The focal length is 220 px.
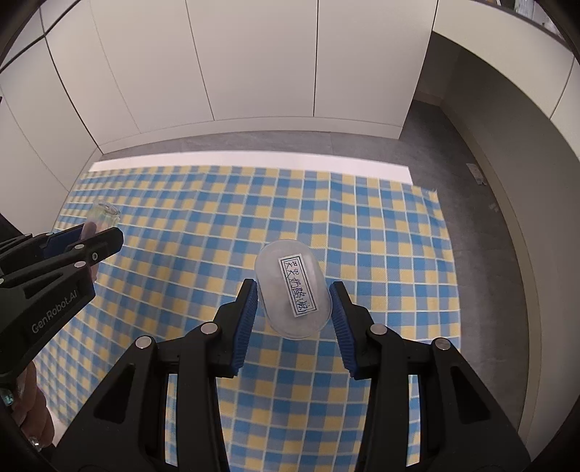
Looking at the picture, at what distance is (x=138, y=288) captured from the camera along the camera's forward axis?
17.3 cm

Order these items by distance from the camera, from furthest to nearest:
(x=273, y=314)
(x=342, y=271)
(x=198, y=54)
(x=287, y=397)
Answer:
(x=198, y=54)
(x=342, y=271)
(x=287, y=397)
(x=273, y=314)

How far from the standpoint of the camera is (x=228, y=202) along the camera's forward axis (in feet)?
0.711

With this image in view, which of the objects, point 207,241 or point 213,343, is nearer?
point 213,343

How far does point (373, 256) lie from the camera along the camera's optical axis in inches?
7.32

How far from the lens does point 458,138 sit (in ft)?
3.320

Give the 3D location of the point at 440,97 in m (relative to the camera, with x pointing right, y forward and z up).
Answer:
(1.102, 1.157, 0.972)

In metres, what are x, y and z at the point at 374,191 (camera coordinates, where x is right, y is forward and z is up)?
(0.087, 0.221, 0.041)

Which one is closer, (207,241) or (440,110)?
(207,241)

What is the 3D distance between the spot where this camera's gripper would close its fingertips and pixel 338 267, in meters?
0.065

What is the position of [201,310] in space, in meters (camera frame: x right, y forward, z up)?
(-0.074, 0.165, -0.066)

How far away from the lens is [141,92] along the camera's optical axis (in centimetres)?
71.7

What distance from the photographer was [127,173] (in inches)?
9.86

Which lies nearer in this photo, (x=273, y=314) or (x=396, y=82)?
(x=273, y=314)

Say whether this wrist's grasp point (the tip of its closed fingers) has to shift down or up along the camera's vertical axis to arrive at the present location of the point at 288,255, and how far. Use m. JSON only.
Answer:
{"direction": "up", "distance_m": 0.023}

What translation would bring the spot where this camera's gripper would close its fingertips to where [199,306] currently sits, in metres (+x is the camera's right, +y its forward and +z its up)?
(-0.077, 0.038, -0.027)

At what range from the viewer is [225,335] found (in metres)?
0.072

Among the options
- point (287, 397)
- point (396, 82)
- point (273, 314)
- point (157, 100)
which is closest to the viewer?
point (273, 314)

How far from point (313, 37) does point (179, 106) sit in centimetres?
65.6

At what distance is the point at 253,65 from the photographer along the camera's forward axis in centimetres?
68.3

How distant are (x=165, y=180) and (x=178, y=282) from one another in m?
0.133

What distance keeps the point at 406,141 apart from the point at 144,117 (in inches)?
52.41

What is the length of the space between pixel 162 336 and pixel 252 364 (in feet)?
0.270

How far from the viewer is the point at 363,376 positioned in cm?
6.1

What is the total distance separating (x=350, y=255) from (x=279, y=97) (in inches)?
33.94

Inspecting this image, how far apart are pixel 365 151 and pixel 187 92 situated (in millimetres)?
829

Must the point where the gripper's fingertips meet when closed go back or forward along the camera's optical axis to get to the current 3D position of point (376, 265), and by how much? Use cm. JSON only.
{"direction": "forward", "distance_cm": 5.2}
